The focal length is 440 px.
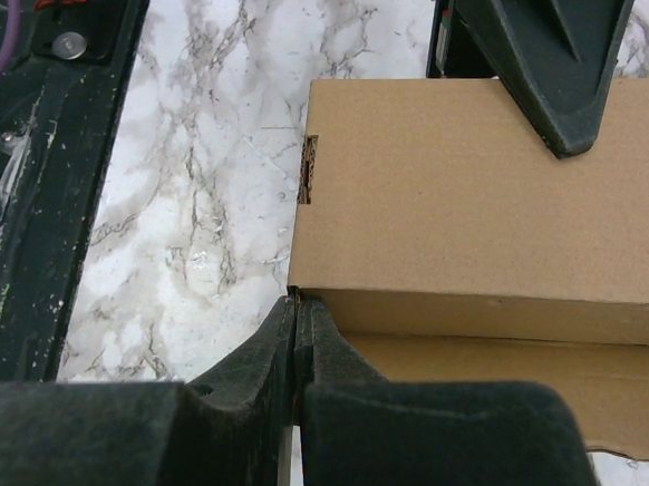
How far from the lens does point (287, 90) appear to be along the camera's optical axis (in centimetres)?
39.8

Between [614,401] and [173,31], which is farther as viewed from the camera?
[173,31]

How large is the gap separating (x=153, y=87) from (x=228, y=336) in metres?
0.234

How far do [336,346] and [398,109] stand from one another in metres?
0.102

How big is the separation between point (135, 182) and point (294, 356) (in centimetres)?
31.1

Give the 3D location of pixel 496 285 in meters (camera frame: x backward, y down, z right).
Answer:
(-0.133, 0.013, 0.052)

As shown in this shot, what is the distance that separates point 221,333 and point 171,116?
0.196 metres

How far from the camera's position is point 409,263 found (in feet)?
0.452

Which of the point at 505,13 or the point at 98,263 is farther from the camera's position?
the point at 98,263

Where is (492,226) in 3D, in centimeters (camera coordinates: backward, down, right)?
(-14.2, -0.5, 5.4)

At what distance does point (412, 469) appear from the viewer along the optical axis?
30mm

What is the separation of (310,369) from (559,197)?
0.351 feet

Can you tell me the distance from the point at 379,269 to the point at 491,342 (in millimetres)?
61

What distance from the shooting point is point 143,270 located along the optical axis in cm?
33.5

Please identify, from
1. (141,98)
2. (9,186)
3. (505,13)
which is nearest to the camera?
(505,13)

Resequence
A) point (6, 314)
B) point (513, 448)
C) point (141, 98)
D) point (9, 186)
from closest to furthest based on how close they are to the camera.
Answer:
1. point (513, 448)
2. point (6, 314)
3. point (9, 186)
4. point (141, 98)

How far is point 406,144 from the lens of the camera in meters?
0.158

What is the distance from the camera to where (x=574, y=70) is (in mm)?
155

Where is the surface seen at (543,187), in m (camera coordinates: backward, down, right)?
(-0.146, -0.018, 0.073)

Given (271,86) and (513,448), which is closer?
(513,448)

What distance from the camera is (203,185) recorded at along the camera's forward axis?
362mm

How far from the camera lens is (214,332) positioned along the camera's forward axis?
1.060 ft

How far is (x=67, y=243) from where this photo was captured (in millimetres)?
339
